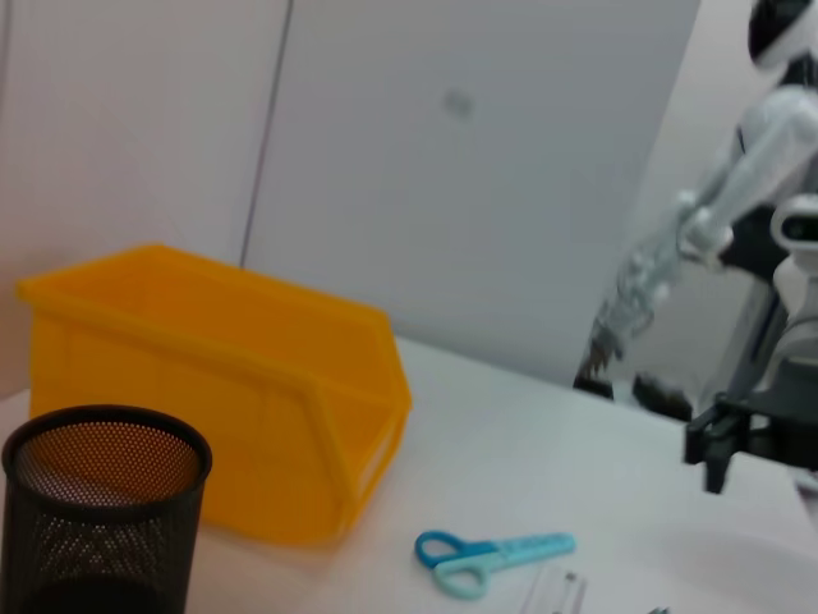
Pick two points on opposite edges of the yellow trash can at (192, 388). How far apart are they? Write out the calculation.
Real size: about 23.8 cm
Edge pixels: (30, 341), (398, 449)
Size in pixels = sqrt((398 - 30)^2 + (449 - 341)^2) = 384 px
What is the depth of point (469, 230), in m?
0.820
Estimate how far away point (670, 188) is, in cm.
222.6
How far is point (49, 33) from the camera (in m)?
0.478
